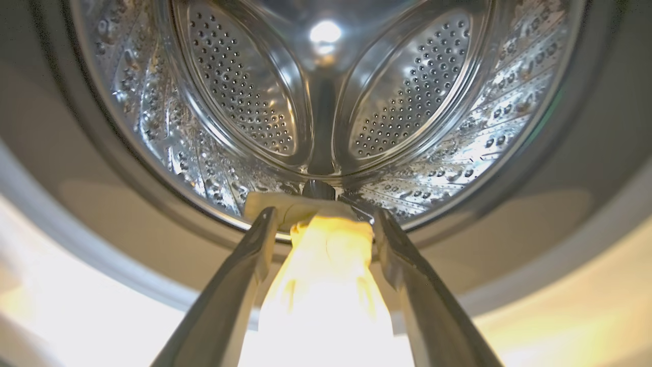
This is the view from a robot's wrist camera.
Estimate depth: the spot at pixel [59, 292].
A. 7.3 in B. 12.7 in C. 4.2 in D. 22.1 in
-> A
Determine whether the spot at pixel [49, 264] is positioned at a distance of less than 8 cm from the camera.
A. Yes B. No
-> B
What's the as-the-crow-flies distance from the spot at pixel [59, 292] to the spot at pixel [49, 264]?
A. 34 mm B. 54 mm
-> A
